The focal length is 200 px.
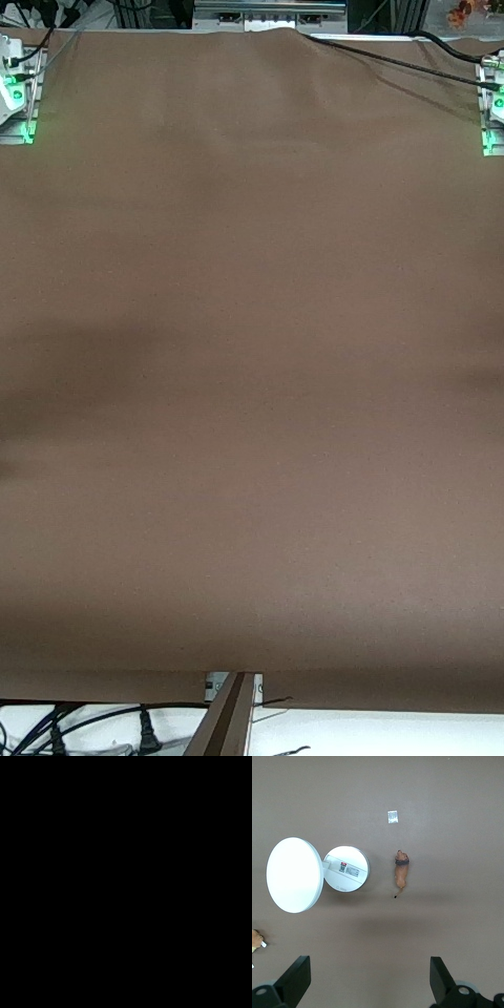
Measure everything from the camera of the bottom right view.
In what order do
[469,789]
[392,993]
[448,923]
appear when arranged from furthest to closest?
[392,993] > [448,923] > [469,789]

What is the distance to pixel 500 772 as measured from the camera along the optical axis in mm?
487

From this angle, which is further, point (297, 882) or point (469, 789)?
point (469, 789)

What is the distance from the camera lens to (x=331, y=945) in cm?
59.2

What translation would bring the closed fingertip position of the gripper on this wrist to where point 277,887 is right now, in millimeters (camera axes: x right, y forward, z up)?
(-158, 173, 54)

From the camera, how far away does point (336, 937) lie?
58.7 centimetres

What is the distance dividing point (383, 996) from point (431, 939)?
0.229 meters

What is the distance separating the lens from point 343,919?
0.576 m

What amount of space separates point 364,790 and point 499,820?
35.0 centimetres

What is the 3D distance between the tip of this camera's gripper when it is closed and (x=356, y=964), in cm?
46.9

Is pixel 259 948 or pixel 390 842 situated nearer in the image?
pixel 390 842

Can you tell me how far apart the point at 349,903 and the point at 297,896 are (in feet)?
0.840

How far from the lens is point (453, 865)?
530mm

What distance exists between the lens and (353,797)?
0.524 metres

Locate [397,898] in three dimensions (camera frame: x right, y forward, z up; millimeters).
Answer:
(53, 555, -47)

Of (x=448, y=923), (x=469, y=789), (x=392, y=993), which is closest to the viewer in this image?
(x=469, y=789)

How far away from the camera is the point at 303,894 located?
313 millimetres

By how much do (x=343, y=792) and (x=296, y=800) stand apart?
126 millimetres

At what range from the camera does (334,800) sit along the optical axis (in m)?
0.529

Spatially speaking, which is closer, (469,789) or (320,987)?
(469,789)

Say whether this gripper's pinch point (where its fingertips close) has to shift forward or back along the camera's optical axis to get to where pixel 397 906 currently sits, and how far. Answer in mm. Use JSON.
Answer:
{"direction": "forward", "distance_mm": 395}

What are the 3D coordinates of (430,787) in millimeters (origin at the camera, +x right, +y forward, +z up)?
(131, 505, 237)

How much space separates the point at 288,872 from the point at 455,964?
50.3cm

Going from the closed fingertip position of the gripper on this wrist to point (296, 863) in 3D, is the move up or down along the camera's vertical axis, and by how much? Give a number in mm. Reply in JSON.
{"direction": "up", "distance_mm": 93}

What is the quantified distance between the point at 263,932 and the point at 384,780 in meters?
0.546

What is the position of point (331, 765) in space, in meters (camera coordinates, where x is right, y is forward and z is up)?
(-0.118, 0.517, 0.293)

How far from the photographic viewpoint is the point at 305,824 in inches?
21.44
